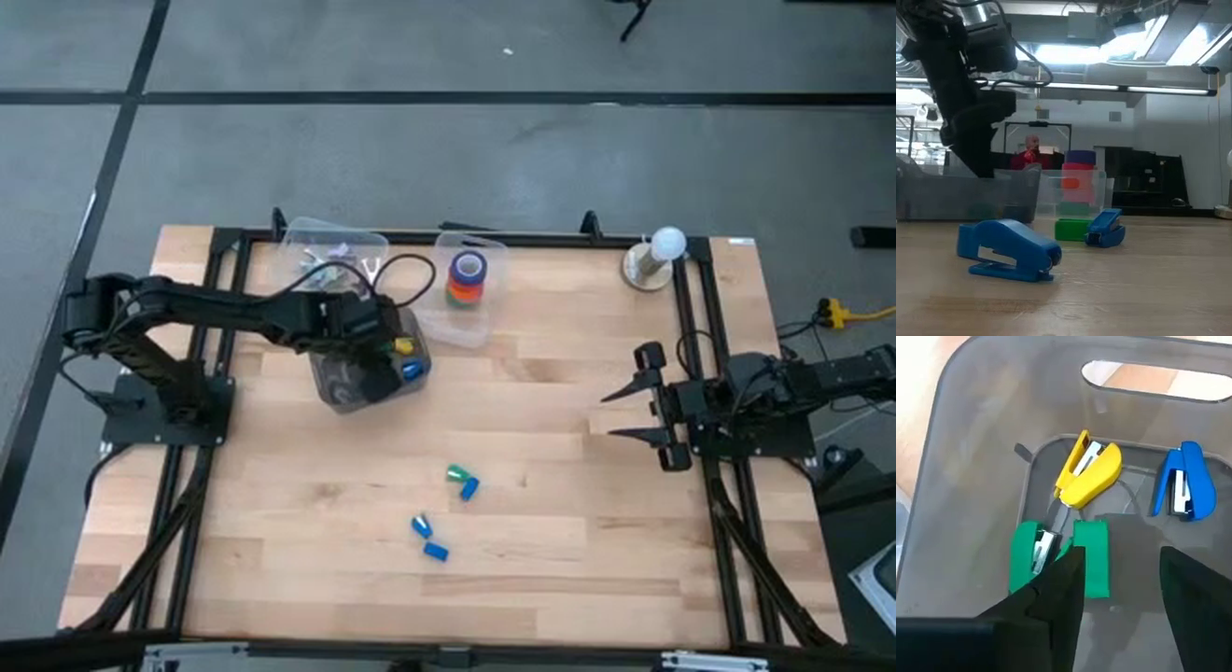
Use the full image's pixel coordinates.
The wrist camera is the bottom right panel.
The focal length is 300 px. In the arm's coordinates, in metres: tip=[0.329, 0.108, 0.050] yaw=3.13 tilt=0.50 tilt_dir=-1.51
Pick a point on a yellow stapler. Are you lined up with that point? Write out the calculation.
Yellow stapler: at (1090, 469)
Where the gripper would land: (1117, 558)
Gap right in the image: about -0.014 m
Gap up in the image: about 0.045 m
Image right, in the arm's axes = (cos(yaw), sin(yaw)) = (cos(3.13), sin(3.13)) = (-1.000, 0.012)
Image up, in the arm's axes = (-sin(yaw), cos(yaw)) = (-0.012, -1.000)
Move = gap right * image right + gap up * image up = -0.014 * (-1.000, 0.012) + 0.045 * (-0.012, -1.000) = (0.013, -0.045) m
Goal = tip + move = (0.329, 0.108) + (0.013, -0.045) = (0.342, 0.063) m
Distance to move = sqrt(0.013^2 + (-0.045)^2) = 0.047 m
Lined up (within 0.02 m)? 0.047 >= 0.02, so no
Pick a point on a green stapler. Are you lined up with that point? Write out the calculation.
Green stapler: at (1026, 555)
Where the gripper would land: (1117, 558)
Gap right in the image: about -0.047 m
Gap up in the image: about 0.001 m
Image right, in the arm's axes = (cos(yaw), sin(yaw)) = (cos(3.13), sin(3.13)) = (-1.000, 0.012)
Image up, in the arm's axes = (-sin(yaw), cos(yaw)) = (-0.012, -1.000)
Move = gap right * image right + gap up * image up = -0.047 * (-1.000, 0.012) + 0.001 * (-0.012, -1.000) = (0.047, -0.002) m
Goal = tip + move = (0.329, 0.108) + (0.047, -0.002) = (0.376, 0.106) m
Distance to move = sqrt(0.047^2 + (-0.002)^2) = 0.047 m
Lined up (within 0.02 m)? 0.047 >= 0.02, so no
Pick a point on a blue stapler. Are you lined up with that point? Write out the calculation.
Blue stapler: at (1186, 481)
Where the gripper would land: (1117, 558)
Gap right in the image: about 0.036 m
Gap up in the image: about 0.038 m
Image right, in the arm's axes = (cos(yaw), sin(yaw)) = (cos(3.13), sin(3.13)) = (-1.000, 0.012)
Image up, in the arm's axes = (-sin(yaw), cos(yaw)) = (-0.012, -1.000)
Move = gap right * image right + gap up * image up = 0.036 * (-1.000, 0.012) + 0.038 * (-0.012, -1.000) = (-0.036, -0.038) m
Goal = tip + move = (0.329, 0.108) + (-0.036, -0.038) = (0.293, 0.070) m
Distance to move = sqrt((-0.036)^2 + (-0.038)^2) = 0.052 m
Lined up (within 0.02 m)? 0.052 >= 0.02, so no
